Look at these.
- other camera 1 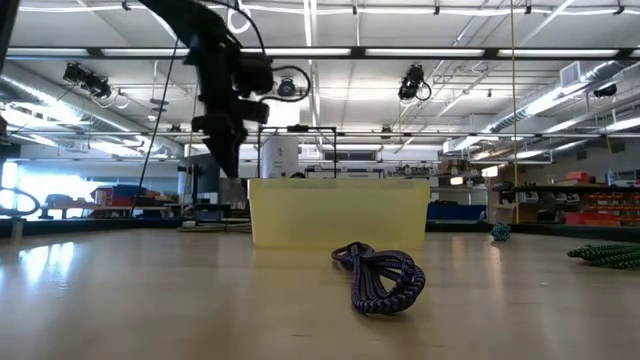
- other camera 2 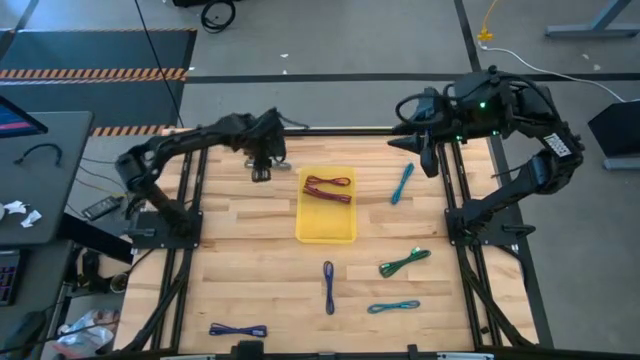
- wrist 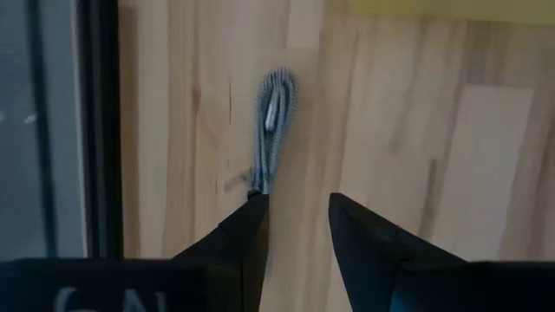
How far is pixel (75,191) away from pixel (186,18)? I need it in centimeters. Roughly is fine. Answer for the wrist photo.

17

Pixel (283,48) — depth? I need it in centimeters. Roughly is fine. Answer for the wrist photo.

20

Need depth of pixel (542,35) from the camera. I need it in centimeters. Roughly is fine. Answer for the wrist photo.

17

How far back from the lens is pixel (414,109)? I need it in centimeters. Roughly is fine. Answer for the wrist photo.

19

